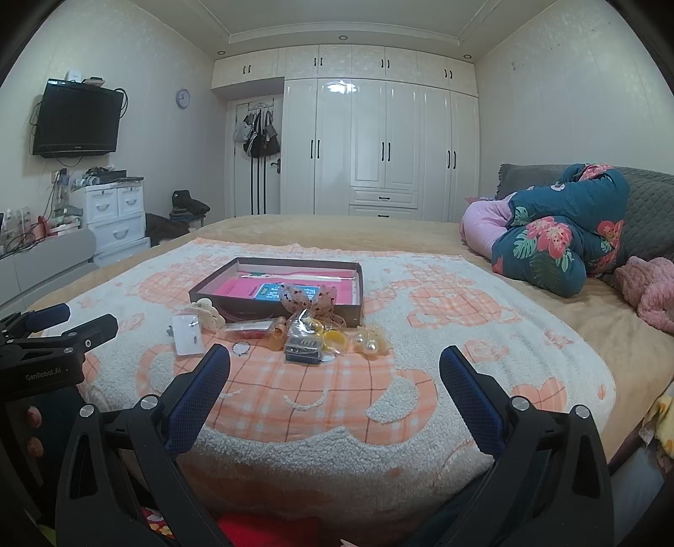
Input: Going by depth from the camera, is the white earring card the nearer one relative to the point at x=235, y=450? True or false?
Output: false
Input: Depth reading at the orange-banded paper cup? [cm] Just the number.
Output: not in this picture
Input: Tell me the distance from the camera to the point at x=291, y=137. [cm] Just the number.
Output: 265
